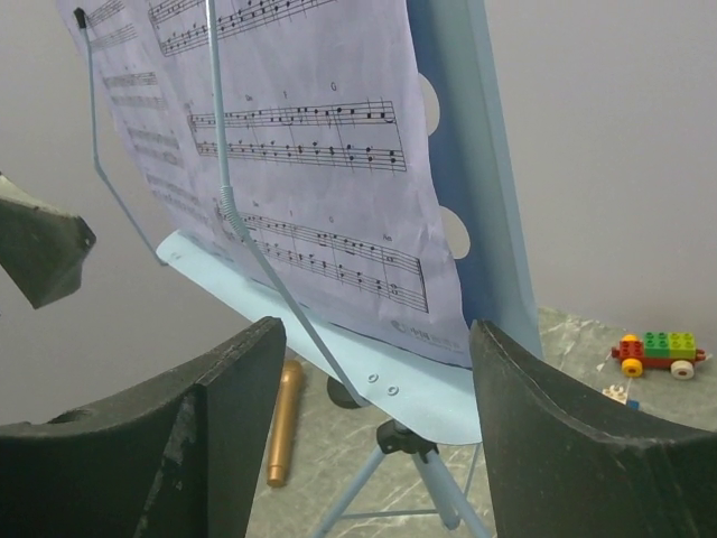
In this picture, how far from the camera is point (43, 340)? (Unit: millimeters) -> 709 millimeters
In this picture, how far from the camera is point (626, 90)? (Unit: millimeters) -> 553 millimeters
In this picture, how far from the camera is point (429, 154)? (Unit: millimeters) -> 139 millimeters
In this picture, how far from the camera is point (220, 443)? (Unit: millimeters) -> 97 millimeters
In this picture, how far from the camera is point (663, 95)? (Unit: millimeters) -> 528 millimeters
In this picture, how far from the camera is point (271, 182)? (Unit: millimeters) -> 229 millimeters
